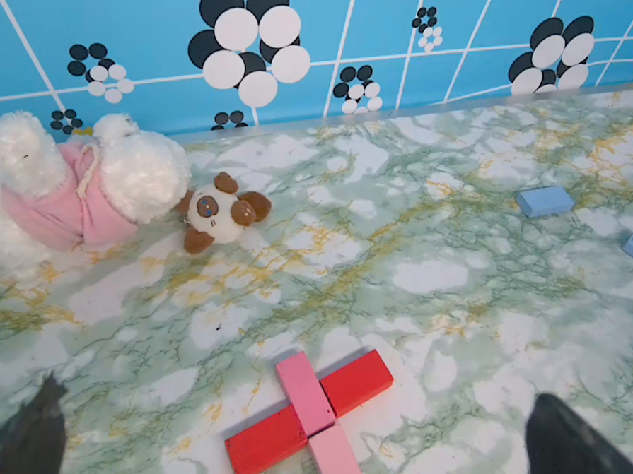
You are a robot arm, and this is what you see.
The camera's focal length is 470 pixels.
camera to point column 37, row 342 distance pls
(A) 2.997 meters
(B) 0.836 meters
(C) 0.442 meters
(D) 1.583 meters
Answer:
(C) 0.442 meters
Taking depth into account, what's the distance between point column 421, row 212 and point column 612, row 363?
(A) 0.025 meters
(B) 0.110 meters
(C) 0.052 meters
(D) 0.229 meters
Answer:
(D) 0.229 meters
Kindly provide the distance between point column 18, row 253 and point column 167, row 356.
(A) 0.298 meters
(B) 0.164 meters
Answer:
(B) 0.164 meters
